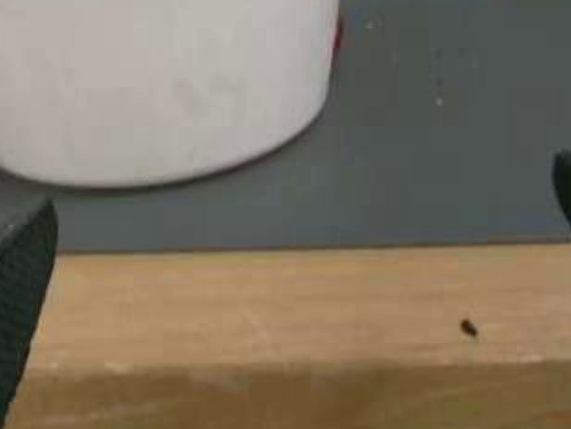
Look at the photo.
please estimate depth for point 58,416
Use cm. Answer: About 16.7cm.
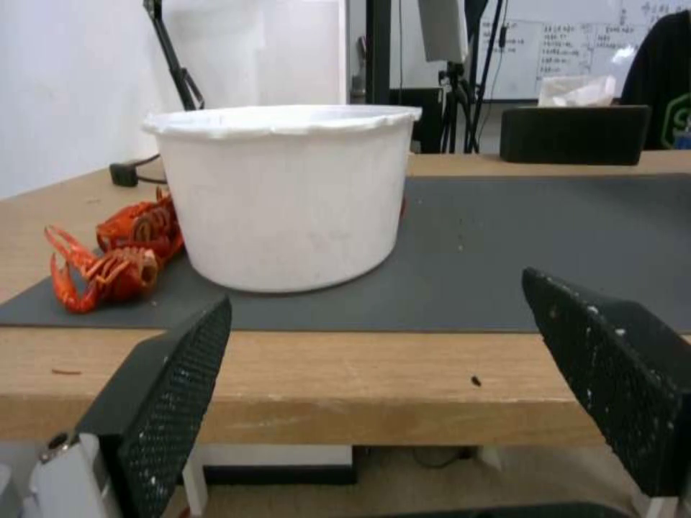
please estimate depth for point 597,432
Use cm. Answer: About 16.6cm.
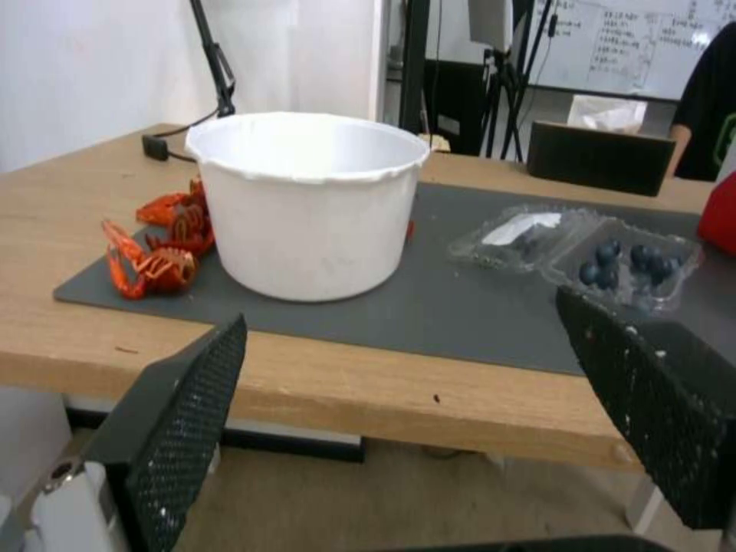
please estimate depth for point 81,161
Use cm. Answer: About 58.7cm.
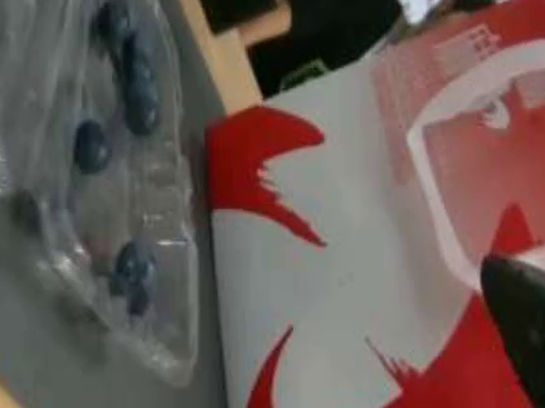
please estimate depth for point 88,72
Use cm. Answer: About 30.4cm.
